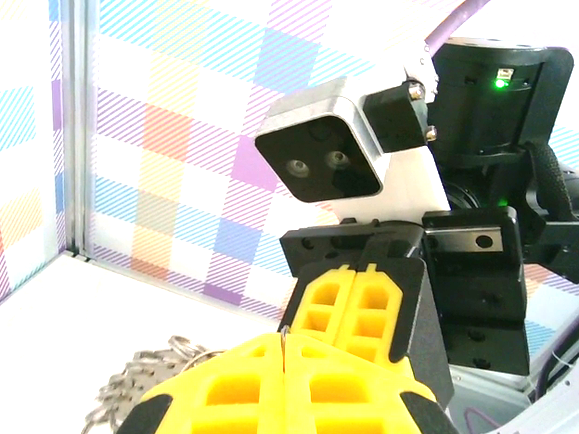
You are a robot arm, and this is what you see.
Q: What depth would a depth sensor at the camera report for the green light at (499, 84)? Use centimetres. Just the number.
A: 17.7
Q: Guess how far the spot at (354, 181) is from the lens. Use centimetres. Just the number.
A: 14.4
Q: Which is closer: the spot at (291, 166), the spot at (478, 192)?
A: spot at (291, 166)
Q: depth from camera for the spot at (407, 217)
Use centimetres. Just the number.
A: 16.7
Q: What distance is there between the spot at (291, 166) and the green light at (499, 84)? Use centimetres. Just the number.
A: 11.4
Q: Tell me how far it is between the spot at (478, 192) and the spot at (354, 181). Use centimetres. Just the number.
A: 10.9
